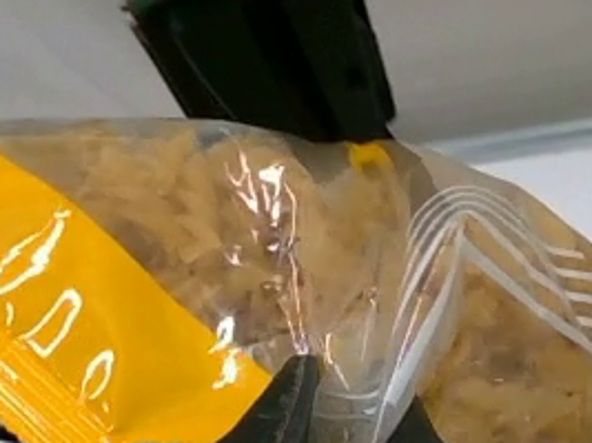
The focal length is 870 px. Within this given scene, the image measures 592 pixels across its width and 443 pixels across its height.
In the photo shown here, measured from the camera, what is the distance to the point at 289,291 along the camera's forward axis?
16.4cm

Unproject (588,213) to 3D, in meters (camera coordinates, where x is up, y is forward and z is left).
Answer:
(0.006, 0.596, -0.205)

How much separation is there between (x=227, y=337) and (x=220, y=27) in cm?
12.9

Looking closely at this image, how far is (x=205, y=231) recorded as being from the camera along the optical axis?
6.79 inches

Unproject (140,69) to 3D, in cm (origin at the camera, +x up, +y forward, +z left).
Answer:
(12.5, 74.4, 12.7)

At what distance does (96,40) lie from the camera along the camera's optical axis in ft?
2.38

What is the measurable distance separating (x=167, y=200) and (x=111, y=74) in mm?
603

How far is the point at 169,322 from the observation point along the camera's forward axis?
158 millimetres

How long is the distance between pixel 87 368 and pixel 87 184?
39 mm

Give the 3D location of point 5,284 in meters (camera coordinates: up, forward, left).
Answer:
(-0.012, 0.161, 0.052)

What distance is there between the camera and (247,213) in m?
0.18

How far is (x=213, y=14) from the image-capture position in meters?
0.26

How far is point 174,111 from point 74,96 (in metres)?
0.09

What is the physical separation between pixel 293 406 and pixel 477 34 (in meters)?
0.56

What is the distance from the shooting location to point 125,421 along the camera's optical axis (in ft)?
0.49

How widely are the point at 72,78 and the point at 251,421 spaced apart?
2.290 feet

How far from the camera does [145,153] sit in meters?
0.18

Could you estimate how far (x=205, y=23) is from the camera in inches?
10.20
